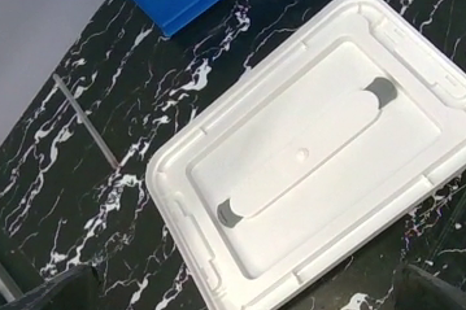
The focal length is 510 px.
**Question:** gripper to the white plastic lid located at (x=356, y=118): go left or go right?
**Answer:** Right.

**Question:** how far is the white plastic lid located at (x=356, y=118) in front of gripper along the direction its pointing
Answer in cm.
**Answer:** 28.3 cm.

